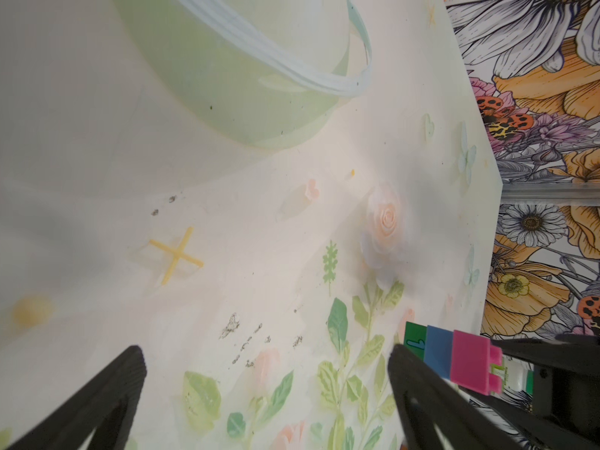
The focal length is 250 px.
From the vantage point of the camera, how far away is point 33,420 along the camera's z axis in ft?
0.31

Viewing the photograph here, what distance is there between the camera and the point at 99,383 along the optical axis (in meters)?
0.07

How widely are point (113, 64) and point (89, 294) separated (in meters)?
0.10

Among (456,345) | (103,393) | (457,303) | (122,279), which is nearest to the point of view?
(103,393)

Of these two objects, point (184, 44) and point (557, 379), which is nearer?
point (184, 44)

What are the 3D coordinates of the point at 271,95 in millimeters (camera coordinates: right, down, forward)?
(-21, -84, 171)

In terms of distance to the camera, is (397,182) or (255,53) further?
(397,182)

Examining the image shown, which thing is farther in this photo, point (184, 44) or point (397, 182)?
point (397, 182)

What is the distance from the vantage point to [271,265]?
0.18m

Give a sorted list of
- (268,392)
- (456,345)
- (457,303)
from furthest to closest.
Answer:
(457,303) → (456,345) → (268,392)

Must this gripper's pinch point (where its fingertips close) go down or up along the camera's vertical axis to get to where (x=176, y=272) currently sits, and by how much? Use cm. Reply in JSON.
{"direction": "up", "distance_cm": 2.3}

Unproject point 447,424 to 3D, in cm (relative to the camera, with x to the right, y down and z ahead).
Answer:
(4.1, 5.3, 7.9)

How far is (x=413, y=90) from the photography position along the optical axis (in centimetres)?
33.4

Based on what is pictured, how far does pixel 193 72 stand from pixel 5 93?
3.15 inches

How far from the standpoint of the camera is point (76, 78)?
0.10m

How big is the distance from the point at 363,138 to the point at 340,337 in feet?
0.60

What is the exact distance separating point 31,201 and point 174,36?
0.10 m

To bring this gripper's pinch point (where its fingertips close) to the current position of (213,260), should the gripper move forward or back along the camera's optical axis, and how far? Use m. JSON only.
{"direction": "forward", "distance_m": 0.053}

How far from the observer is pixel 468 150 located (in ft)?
1.72

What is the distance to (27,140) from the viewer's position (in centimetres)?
8.6

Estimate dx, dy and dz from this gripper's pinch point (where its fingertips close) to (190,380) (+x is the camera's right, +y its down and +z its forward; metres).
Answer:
(-0.053, 0.038, 0.048)

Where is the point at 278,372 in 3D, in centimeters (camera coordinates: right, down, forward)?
(-1.8, 10.6, 19.7)

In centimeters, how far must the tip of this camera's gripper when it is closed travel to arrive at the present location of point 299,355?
12.9

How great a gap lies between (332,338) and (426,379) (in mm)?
166

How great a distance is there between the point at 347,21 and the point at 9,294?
0.29 metres

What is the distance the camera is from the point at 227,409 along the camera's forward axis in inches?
6.51

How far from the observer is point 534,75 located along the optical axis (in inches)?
18.97
